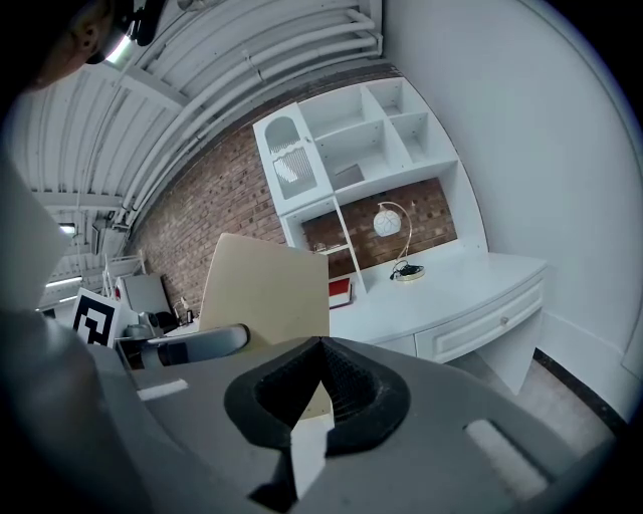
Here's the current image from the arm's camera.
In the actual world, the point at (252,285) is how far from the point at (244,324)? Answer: 43 mm.
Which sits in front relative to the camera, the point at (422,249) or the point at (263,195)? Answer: The point at (422,249).
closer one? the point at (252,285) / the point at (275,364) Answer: The point at (275,364).
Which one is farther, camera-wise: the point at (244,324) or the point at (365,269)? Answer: The point at (365,269).
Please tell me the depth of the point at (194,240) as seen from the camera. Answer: 1272 mm.
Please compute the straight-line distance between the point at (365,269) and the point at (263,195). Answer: 928 mm.
